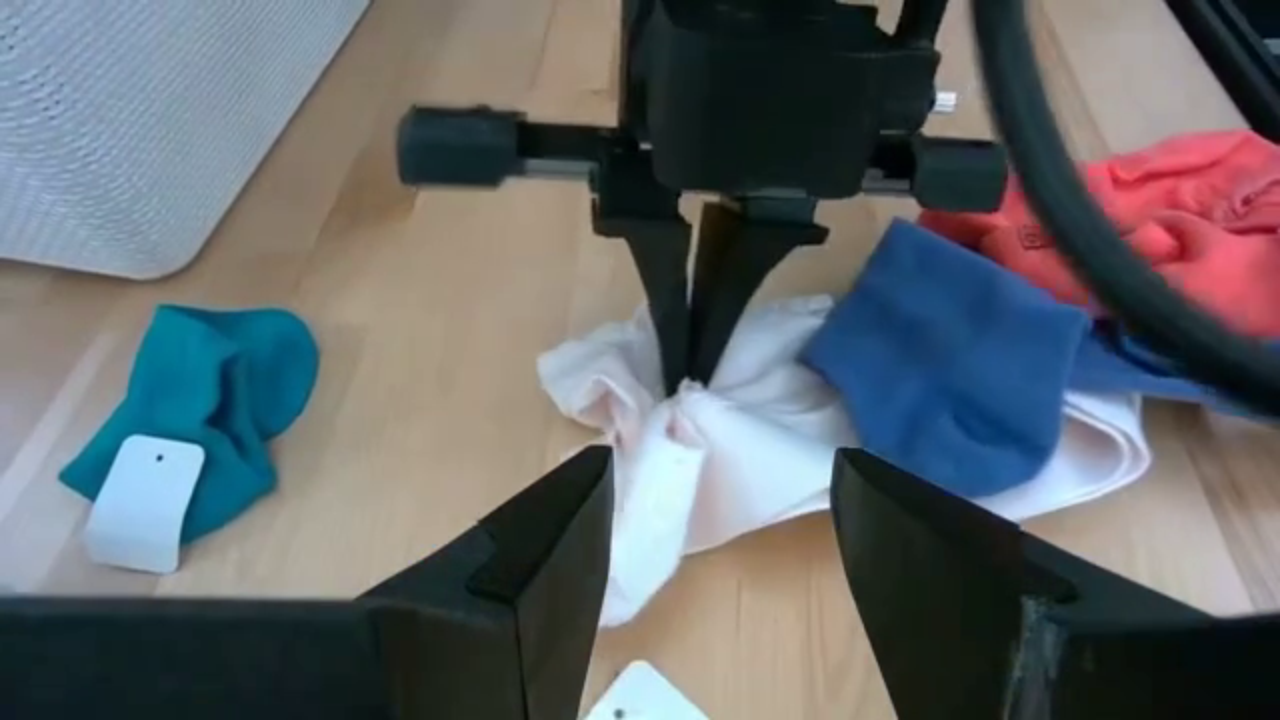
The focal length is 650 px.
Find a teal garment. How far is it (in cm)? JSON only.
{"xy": [229, 361], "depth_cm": 24.9}
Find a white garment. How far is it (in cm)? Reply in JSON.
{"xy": [723, 449], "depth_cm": 20.2}
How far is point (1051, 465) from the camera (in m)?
0.211
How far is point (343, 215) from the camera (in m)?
0.337
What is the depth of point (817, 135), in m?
0.141
